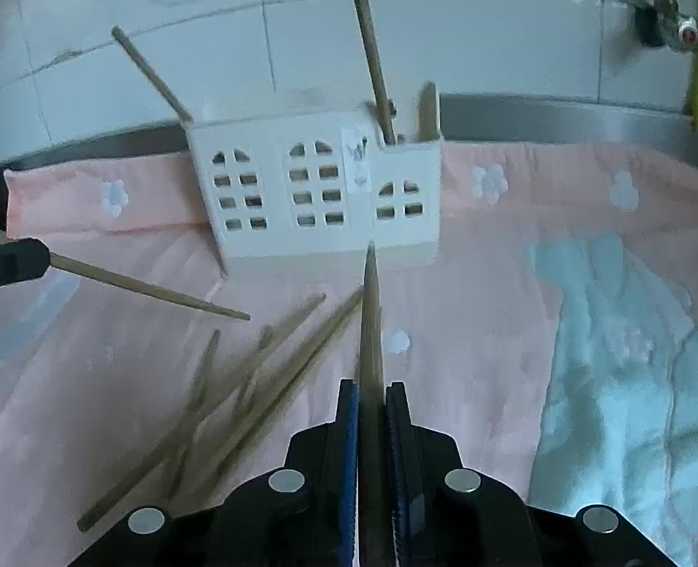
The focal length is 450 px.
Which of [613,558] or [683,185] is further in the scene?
[683,185]

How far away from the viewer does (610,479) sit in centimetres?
18.3

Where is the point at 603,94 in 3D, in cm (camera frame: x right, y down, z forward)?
(25.8, -19.4, 37.6)

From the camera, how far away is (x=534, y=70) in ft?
1.240

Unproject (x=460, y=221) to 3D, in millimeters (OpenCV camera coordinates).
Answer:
(107, -60, 425)

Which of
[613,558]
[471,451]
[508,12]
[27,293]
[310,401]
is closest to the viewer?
[613,558]

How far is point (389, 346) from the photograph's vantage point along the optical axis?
0.303 metres

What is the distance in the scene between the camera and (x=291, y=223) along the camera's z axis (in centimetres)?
35.1

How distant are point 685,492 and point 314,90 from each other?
396 mm

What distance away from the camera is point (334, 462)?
8.3 centimetres

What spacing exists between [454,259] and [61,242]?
0.476 m

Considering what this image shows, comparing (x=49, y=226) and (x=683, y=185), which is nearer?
(x=683, y=185)

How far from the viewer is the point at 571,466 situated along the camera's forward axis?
199 millimetres

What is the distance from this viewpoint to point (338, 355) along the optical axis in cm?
30.0

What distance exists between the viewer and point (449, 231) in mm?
412

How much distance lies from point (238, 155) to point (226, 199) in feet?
0.134

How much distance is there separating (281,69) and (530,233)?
295 mm

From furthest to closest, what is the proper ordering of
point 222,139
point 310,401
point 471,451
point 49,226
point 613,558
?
point 49,226, point 222,139, point 310,401, point 471,451, point 613,558

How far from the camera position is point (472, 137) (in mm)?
408

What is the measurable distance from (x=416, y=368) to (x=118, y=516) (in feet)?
0.680

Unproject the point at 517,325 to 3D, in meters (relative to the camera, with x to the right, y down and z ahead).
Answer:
(0.120, 0.030, 0.305)

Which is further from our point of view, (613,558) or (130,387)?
(130,387)

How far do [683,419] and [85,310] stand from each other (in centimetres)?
48.5
